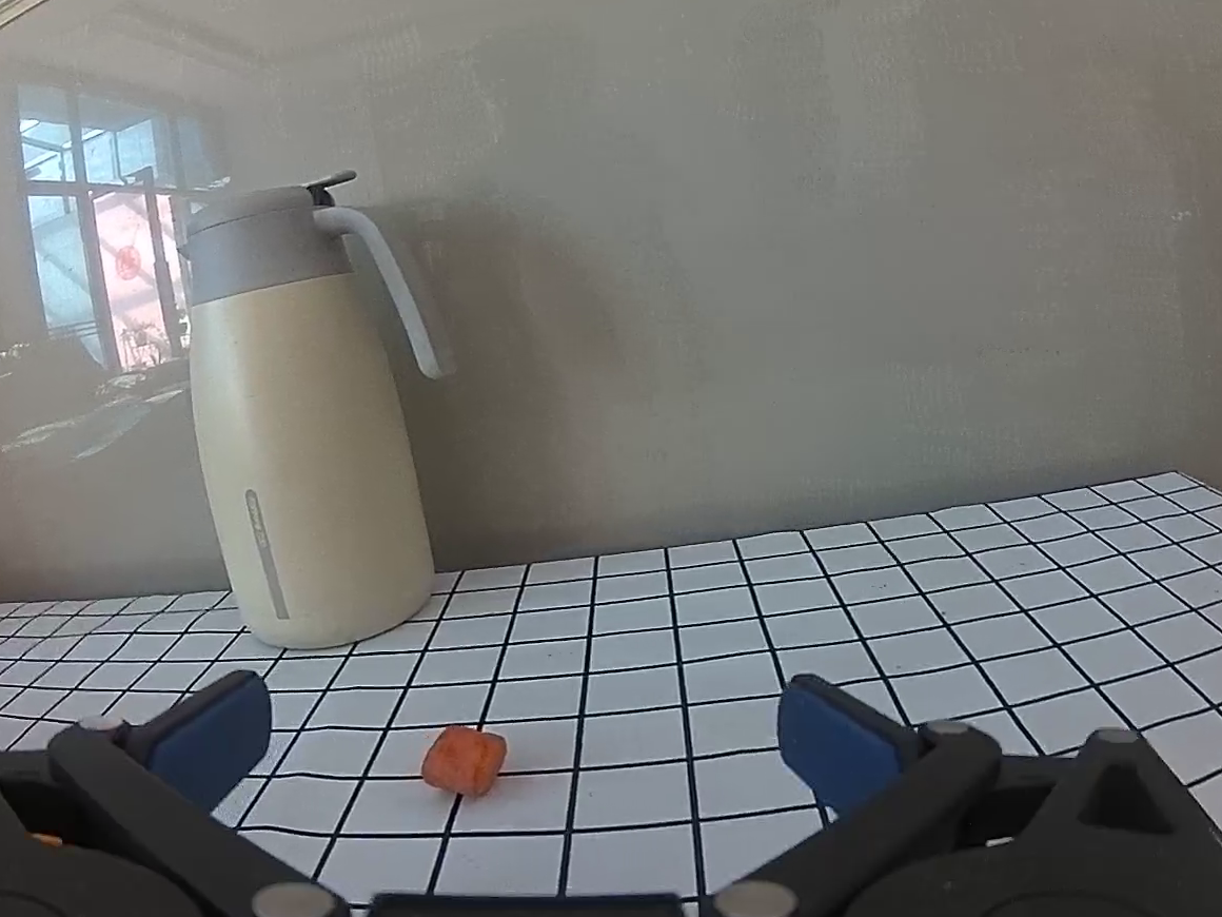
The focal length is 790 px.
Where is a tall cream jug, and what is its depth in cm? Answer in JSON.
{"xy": [310, 479], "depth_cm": 43.0}
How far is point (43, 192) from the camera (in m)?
0.54
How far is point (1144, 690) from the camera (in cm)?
25.5
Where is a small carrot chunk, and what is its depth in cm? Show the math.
Pixel: (461, 760)
Edge pixels: (428, 751), (499, 769)
Size in pixels = sqrt((499 - 428)^2 + (769 - 751)^2) = 73 px
True size: about 2.9 cm
Depth = focal length * true size / size in pixels = 790 * 2.9 / 73 = 31.4 cm
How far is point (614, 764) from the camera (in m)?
0.31
